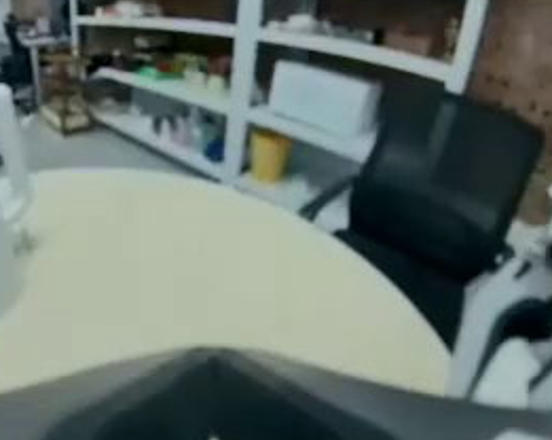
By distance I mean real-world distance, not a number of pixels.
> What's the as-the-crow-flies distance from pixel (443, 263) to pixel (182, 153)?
Estimated: 1.555 meters.
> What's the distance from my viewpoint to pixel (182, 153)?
Close to 1.909 meters.
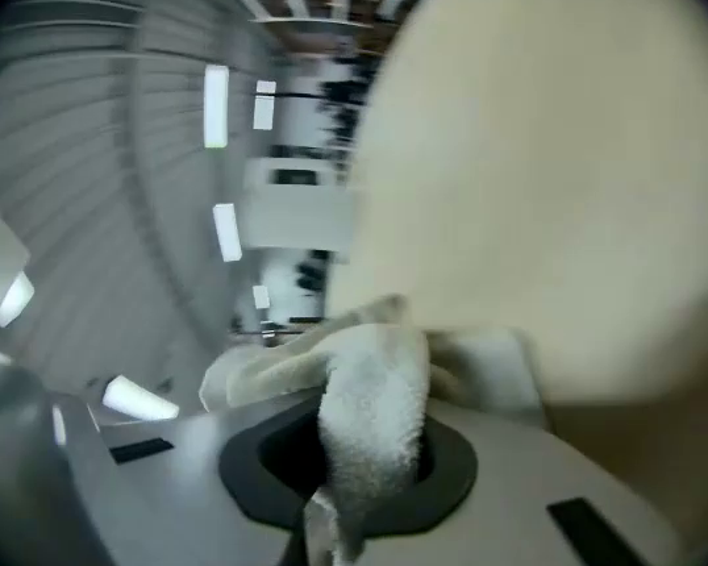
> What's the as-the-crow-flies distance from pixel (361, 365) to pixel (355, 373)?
Estimated: 0.004 meters.
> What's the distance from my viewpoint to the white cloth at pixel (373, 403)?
Close to 0.071 meters.
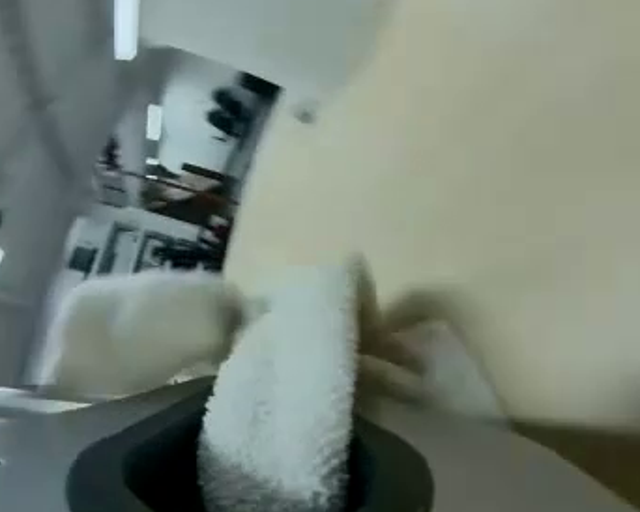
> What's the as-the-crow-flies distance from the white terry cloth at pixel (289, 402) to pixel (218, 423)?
Estimated: 0.022 meters.
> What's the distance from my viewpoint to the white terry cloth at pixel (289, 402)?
Close to 0.074 meters.
